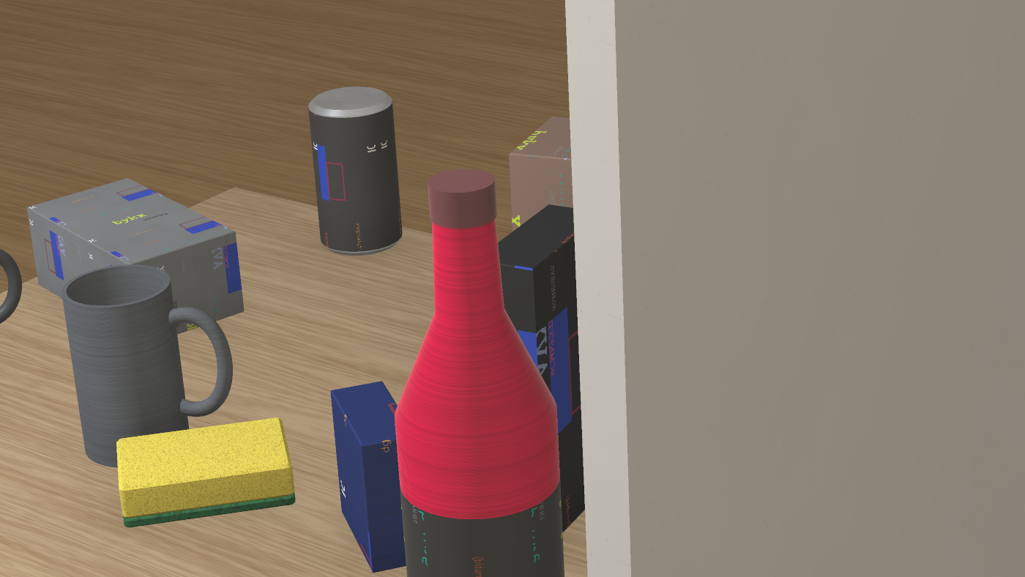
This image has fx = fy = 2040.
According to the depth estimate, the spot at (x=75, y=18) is 4.76 m from the camera.
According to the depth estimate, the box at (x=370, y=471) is 1.15 m from the camera.
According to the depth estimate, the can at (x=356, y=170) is 1.59 m from the camera.
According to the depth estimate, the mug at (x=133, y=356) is 1.28 m from the camera.
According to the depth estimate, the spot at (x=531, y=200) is 1.24 m from the camera.
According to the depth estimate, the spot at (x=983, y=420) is 1.03 m from the camera.
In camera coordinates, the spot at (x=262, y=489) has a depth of 1.25 m.
